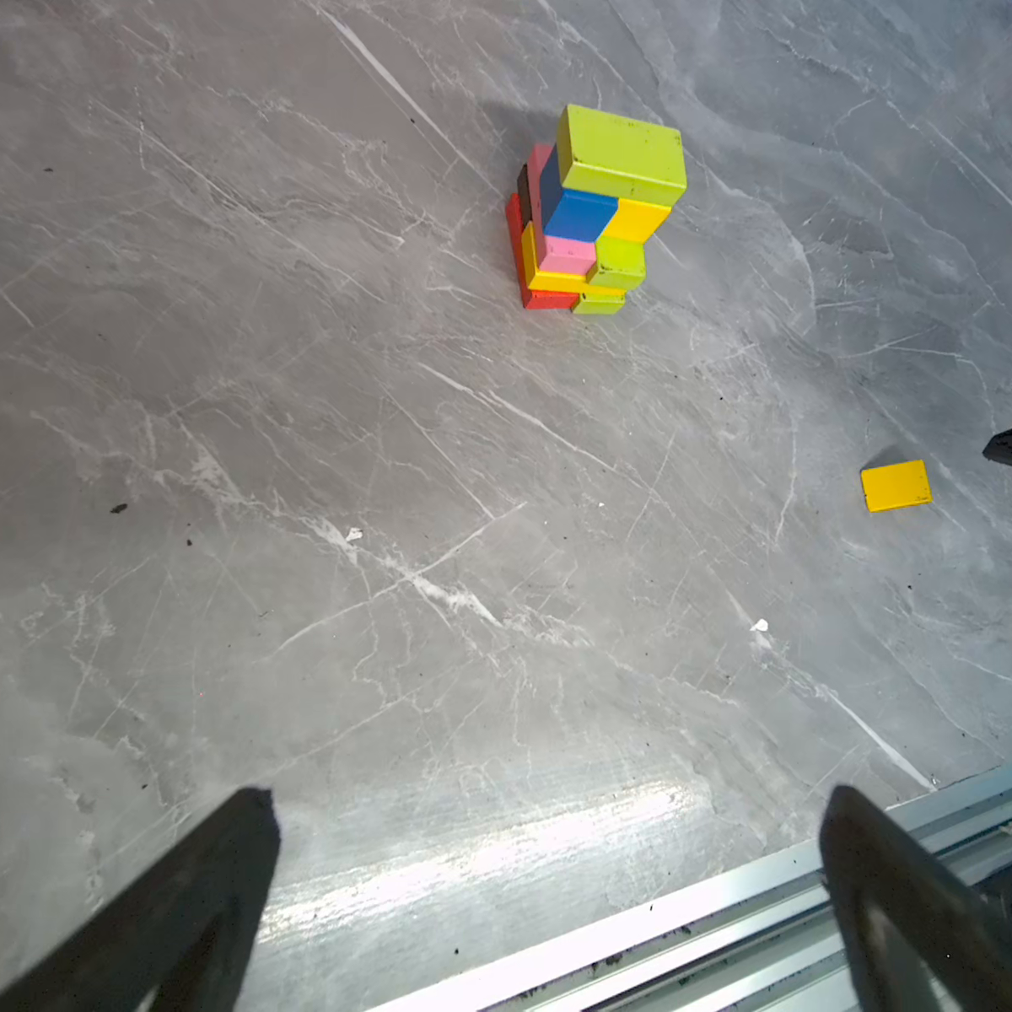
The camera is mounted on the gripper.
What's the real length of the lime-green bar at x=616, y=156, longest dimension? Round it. 6 cm
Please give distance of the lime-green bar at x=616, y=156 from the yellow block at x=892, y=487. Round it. 29 cm
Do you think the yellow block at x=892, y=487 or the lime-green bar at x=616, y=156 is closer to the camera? the lime-green bar
